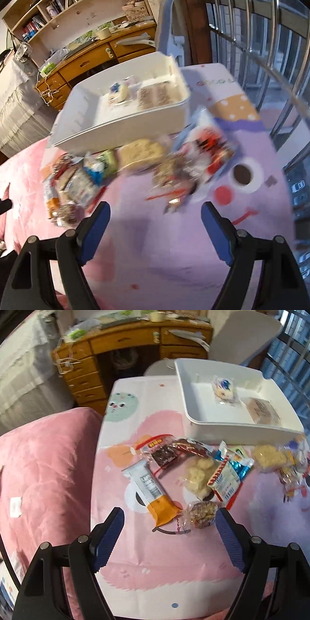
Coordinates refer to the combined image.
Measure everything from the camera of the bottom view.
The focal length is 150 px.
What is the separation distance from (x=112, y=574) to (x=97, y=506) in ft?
0.461

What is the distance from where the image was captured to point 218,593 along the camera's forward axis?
18.4 cm

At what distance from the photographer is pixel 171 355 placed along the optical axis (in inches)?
33.36

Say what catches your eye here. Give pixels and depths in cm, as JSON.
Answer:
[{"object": "tabletop", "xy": [145, 567], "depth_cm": 22.2}, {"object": "round cracker packet", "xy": [201, 514], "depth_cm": 22.8}, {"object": "white bin", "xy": [236, 429], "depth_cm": 23.8}]

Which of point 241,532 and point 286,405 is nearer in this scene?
point 241,532

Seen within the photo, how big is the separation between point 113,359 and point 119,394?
1.149 m

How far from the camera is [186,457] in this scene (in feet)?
0.984

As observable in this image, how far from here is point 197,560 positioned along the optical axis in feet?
0.720

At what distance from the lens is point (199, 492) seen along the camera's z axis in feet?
0.803

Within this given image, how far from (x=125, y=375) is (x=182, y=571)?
5.144ft

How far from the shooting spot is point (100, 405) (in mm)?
1294

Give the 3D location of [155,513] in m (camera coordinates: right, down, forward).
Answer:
(0.000, 0.084, 0.245)

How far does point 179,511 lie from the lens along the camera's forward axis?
24.8 centimetres

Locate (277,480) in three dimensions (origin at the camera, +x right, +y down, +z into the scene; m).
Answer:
(0.289, 0.035, 0.260)

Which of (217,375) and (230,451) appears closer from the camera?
(230,451)

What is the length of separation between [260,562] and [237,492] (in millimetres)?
242

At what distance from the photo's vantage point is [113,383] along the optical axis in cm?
127.1

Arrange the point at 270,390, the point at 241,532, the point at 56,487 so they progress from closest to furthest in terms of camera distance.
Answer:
the point at 241,532, the point at 270,390, the point at 56,487
